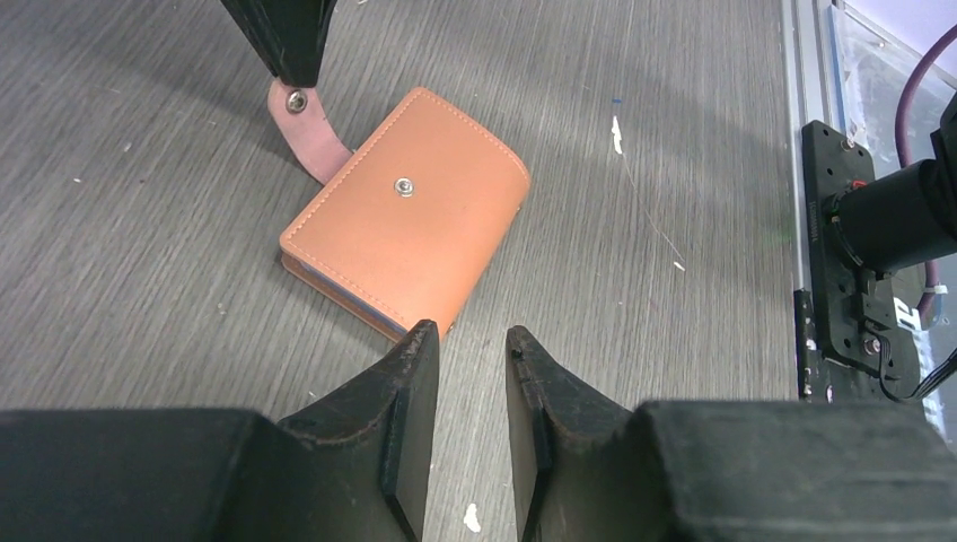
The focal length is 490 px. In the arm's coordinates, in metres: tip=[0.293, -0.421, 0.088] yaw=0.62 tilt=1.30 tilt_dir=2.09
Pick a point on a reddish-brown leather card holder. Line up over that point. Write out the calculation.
Reddish-brown leather card holder: pixel (389, 243)
Where the gripper would land: (415, 376)
Error right in the picture: about -0.020 m
Error up in the picture: about 0.048 m
Picture right, in the arm's axes = (cos(yaw), sin(yaw)) = (cos(0.62), sin(0.62)) = (0.814, 0.581)
Picture up, in the arm's axes = (-sin(yaw), cos(yaw)) = (-0.581, 0.814)
Move = error right * picture right + error up * picture up = -0.020 * (0.814, 0.581) + 0.048 * (-0.581, 0.814) = (-0.044, 0.027) m
Goal = tip + move = (0.293, -0.421) + (-0.044, 0.027) = (0.249, -0.394) m
Distance to move = sqrt((-0.044)^2 + 0.027^2) = 0.052 m
Lined up before the move (within 0.02 m)? 0.052 >= 0.02, so no
